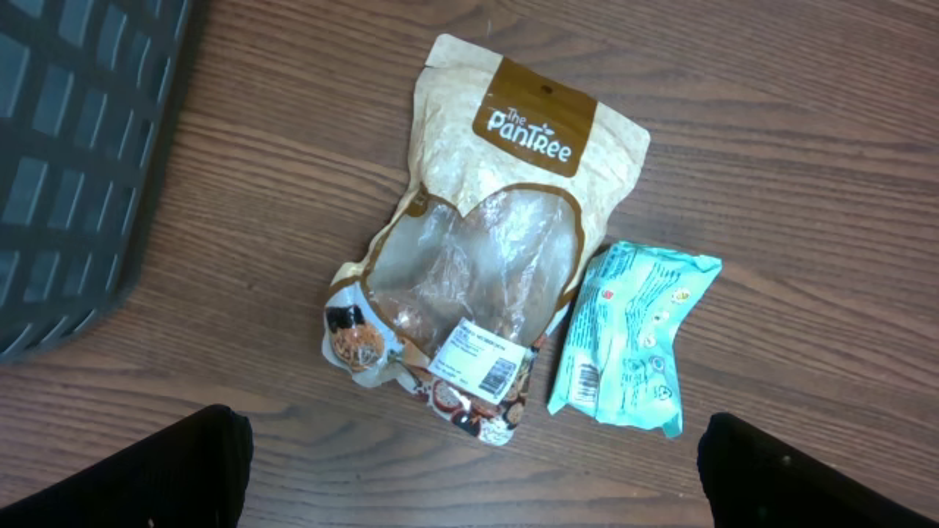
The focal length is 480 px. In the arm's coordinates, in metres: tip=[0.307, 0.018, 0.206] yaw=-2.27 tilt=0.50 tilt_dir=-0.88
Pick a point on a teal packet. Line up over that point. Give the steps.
Teal packet: pixel (647, 283)
Where the gripper would land: (439, 334)
Gap right in the picture ≈ 0.124 m
Gap up in the picture ≈ 0.030 m
Picture right, in the arm's axes = (cos(yaw), sin(yaw)) = (cos(-2.27), sin(-2.27)) = (-0.644, -0.765)
Picture up, in the arm's axes = (-sin(yaw), cos(yaw)) = (0.765, -0.644)
Move = gap right · picture right + gap up · picture up = 0.124 · (-0.644, -0.765) + 0.030 · (0.765, -0.644) = (-0.057, -0.114) m
Goal = tip + move = (0.307, 0.018) + (-0.057, -0.114) = (0.250, -0.096) m
Length of the move = √((-0.057)² + (-0.114)²) = 0.127 m
Lined up already (within 0.02 m)? 0.127 ≥ 0.02, so no
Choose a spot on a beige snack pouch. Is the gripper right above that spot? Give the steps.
Beige snack pouch: pixel (525, 156)
Where the gripper would land: (439, 334)
Gap right in the picture ≈ 0.050 m
Gap up in the picture ≈ 0.105 m
Picture right, in the arm's axes = (cos(yaw), sin(yaw)) = (cos(-2.27), sin(-2.27)) = (-0.644, -0.765)
Picture up, in the arm's axes = (-sin(yaw), cos(yaw)) = (0.765, -0.644)
Move = gap right · picture right + gap up · picture up = 0.050 · (-0.644, -0.765) + 0.105 · (0.765, -0.644) = (0.048, -0.106) m
Goal = tip + move = (0.307, 0.018) + (0.048, -0.106) = (0.355, -0.088) m
Length of the move = √(0.048² + (-0.106)²) = 0.116 m
Lined up (within 0.02 m)? 0.116 ≥ 0.02, so no
